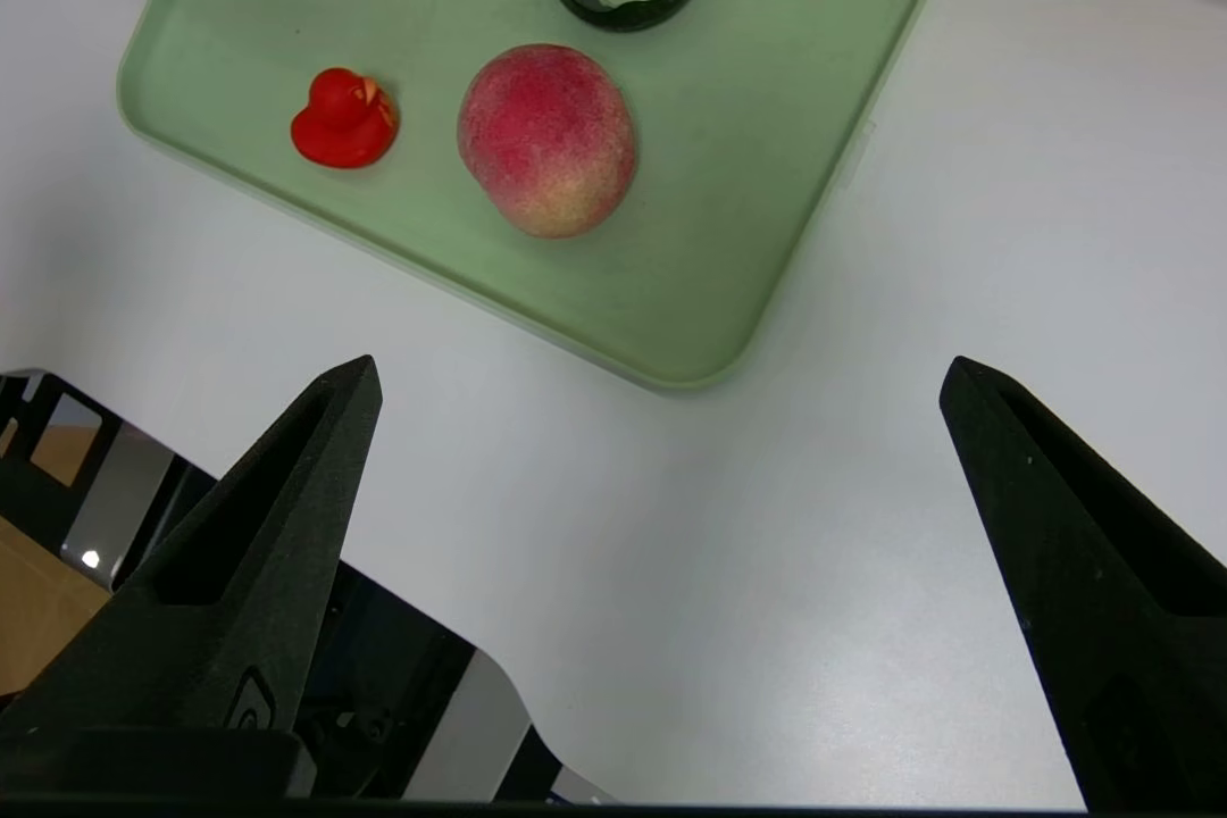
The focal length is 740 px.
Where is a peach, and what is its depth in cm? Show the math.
Location: (545, 126)
Edge pixels: (492, 60), (607, 216)
Size in pixels = sqrt((607 - 492)**2 + (216 - 60)**2) = 194 px
Actual size ~ 7.5 cm
Distance = focal length * actual size / size in pixels = 740 * 7.5 / 194 = 28.6 cm
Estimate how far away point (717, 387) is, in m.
0.319
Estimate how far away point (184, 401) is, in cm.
39.0
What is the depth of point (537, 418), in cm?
33.8
